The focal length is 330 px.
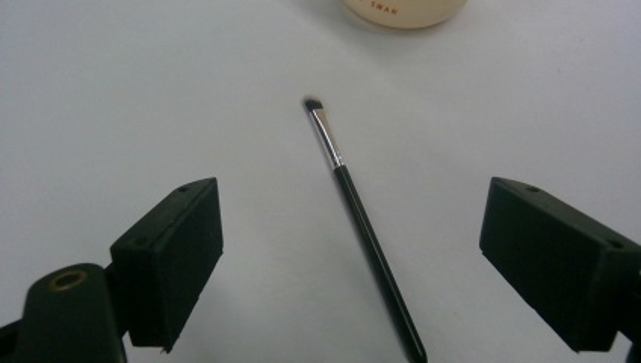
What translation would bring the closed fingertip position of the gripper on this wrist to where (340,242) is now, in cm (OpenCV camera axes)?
(0.2, 2.5, 5.7)

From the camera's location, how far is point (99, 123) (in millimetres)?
193

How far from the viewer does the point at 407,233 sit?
173 mm

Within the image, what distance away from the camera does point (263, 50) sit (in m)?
0.219

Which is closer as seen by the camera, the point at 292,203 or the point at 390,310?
the point at 390,310

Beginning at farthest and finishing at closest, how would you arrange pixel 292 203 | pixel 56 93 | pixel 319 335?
pixel 56 93
pixel 292 203
pixel 319 335

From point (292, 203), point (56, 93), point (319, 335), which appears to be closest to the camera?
point (319, 335)

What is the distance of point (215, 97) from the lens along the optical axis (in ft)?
0.665

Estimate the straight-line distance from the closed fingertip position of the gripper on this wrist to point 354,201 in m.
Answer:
0.063

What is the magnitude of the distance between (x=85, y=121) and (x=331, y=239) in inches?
6.33

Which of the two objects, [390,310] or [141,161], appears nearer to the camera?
[390,310]

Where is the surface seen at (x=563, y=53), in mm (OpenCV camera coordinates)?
(170, -89, 228)

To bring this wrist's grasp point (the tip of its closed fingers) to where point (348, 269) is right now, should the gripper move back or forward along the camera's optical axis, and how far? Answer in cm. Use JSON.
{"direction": "forward", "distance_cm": 5.2}

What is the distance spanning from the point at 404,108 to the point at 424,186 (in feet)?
0.174

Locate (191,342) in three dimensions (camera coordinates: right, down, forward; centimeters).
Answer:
(-5.9, 7.4, 14.9)

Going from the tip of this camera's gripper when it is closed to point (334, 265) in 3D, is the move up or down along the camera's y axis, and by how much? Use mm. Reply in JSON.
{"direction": "down", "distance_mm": 36}

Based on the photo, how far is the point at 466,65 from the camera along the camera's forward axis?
22.0cm

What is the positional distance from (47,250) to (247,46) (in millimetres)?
163

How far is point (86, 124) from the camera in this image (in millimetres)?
192

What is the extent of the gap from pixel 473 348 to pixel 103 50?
27.8 cm

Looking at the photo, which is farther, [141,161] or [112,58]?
[112,58]

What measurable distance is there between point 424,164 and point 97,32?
232mm

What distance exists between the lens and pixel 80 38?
219 millimetres

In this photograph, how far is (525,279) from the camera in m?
0.082

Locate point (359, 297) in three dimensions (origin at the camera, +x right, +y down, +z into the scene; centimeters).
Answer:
(1.9, 5.6, 15.9)

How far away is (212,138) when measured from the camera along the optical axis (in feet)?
0.628

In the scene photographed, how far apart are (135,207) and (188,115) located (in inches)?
2.41
